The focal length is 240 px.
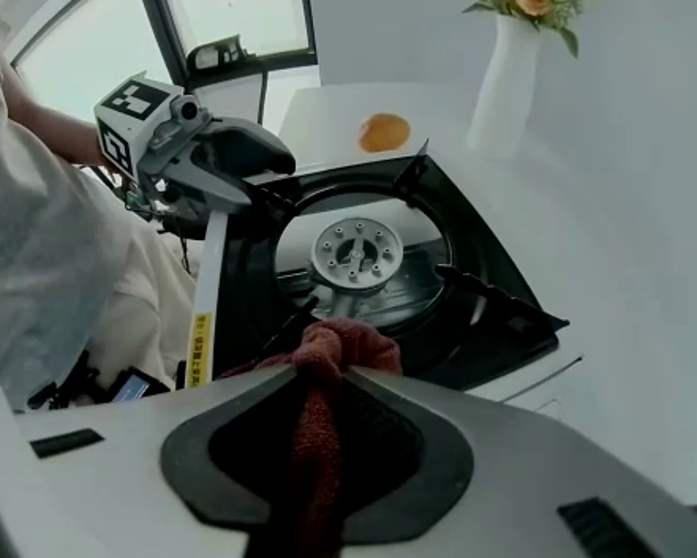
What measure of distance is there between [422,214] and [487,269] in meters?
0.069

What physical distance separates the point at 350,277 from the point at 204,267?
118mm

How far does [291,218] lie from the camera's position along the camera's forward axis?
0.196m

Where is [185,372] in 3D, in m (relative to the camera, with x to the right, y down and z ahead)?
(-0.106, 0.066, 0.135)

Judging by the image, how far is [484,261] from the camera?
16.7cm

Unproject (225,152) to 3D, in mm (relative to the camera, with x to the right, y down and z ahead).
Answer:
(-132, -136, 214)

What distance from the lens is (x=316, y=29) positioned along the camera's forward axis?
0.744m

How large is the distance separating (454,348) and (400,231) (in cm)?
9.6

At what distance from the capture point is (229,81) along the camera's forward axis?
40.15 inches

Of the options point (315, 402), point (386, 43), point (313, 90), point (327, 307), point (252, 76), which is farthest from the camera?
point (252, 76)

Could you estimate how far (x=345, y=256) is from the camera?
7.27 inches

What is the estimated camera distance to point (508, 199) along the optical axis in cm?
32.3

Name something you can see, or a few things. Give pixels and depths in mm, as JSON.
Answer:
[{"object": "dark red cloth", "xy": [324, 365], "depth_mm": 102}, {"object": "round burner", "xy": [361, 255], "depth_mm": 184}]

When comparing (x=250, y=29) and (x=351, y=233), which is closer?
(x=351, y=233)

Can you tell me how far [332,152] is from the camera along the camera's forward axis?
394 mm

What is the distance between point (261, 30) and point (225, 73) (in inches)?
13.75

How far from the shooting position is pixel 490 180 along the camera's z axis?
34.6 cm

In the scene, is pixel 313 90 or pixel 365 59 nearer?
pixel 313 90
